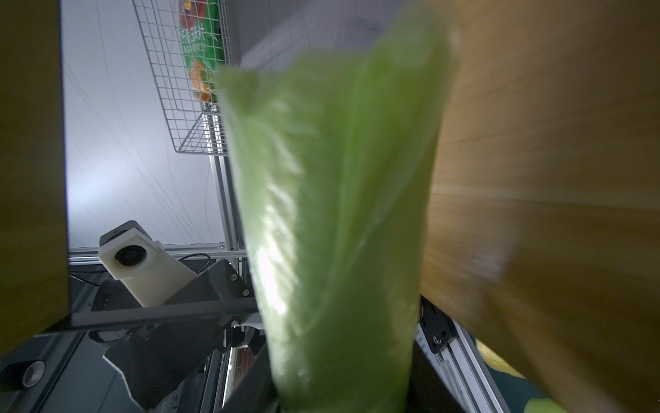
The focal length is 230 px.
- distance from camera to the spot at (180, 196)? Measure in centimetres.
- The spot at (180, 196) sits about 57.8 cm away.
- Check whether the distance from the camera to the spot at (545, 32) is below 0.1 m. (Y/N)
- Y
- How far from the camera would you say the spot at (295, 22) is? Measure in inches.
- 16.3 in.
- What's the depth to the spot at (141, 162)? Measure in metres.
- Its depth is about 0.515 m.
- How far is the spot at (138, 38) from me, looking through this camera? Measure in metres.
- It's roughly 0.395 m from the lens.
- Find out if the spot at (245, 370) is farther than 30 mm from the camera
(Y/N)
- Y
